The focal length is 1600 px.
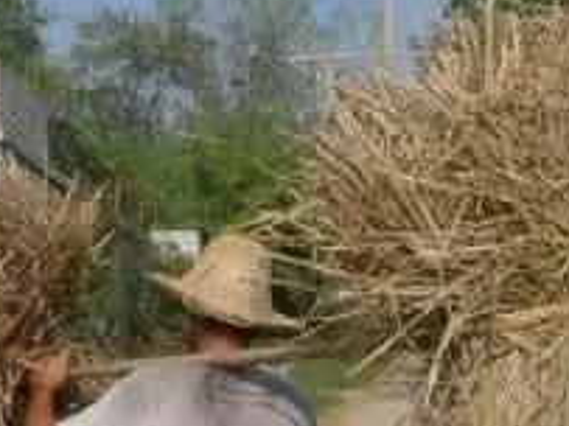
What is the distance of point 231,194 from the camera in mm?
10669

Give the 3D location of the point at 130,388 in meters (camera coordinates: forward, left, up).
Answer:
(3.48, 0.34, -0.38)

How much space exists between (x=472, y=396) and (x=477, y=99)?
61cm

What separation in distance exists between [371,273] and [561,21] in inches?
25.7

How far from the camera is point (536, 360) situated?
324 centimetres

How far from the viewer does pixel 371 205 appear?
3.41 meters

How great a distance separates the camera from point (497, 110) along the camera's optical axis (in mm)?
3280

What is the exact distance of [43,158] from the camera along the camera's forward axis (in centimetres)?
1354

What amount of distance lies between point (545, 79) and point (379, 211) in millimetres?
434

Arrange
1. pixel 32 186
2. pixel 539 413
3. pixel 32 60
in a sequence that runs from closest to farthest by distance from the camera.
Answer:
pixel 539 413
pixel 32 186
pixel 32 60

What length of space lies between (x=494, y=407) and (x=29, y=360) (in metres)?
1.11

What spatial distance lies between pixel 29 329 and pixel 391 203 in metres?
0.95

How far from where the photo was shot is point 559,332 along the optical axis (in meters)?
3.24

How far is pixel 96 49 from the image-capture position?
38.9 meters

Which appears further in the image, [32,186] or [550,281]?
[32,186]

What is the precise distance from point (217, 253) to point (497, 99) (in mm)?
739

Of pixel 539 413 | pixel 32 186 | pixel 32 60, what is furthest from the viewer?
pixel 32 60

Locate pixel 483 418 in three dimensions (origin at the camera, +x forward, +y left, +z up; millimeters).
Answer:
(3251, -405, -419)

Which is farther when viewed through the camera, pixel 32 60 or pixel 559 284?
pixel 32 60

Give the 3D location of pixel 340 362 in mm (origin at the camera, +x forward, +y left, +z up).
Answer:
(3746, -131, -352)

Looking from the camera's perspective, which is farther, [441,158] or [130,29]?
[130,29]

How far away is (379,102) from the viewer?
348 cm

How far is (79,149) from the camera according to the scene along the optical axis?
1546 cm
